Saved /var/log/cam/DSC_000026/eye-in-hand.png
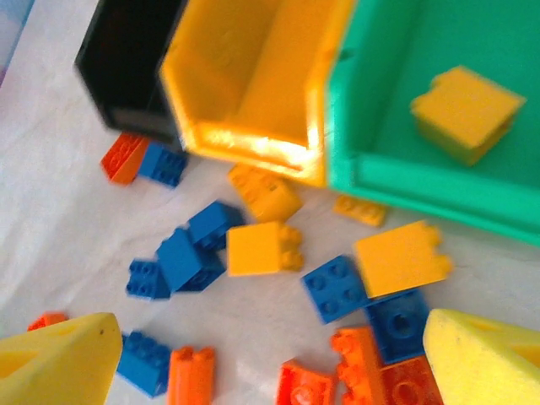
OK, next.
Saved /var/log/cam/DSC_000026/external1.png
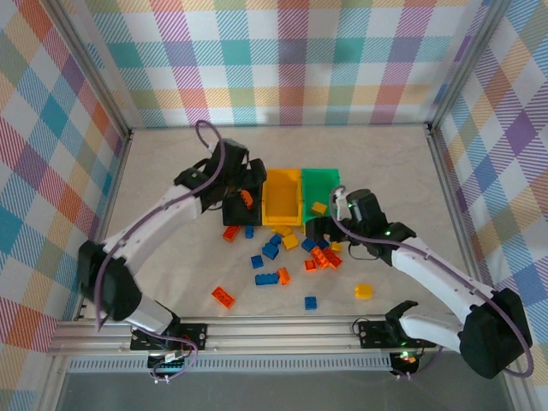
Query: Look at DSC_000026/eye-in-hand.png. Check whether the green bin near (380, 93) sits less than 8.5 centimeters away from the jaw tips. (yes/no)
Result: No.
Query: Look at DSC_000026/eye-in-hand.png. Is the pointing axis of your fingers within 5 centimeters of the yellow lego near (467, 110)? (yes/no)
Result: No.
